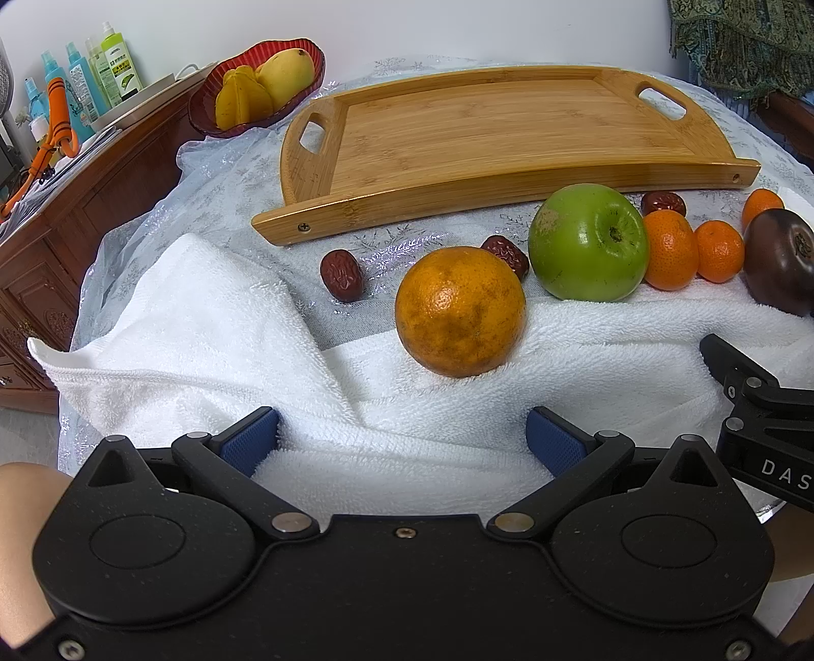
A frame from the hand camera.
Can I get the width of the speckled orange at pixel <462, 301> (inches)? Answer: 2.0 inches
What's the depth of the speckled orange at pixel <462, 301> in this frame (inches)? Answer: 5.2 inches
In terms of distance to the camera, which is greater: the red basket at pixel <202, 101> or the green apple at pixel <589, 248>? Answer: the red basket
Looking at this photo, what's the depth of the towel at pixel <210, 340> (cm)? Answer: 16.9 centimetres
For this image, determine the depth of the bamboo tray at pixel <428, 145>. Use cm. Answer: 27.5 centimetres
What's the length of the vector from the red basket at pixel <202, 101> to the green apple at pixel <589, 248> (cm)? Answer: 58.4 centimetres
